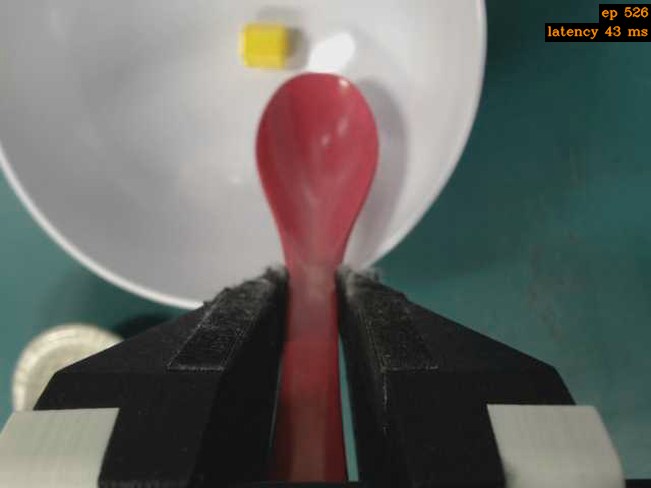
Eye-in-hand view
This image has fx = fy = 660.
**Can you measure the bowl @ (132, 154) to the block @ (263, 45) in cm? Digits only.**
5.8

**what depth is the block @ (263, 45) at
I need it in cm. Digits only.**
21.7

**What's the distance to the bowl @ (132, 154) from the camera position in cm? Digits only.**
22.5

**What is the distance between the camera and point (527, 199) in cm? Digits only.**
24.8

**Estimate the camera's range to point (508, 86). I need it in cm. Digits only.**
24.1

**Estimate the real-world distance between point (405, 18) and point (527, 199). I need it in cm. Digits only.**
8.2

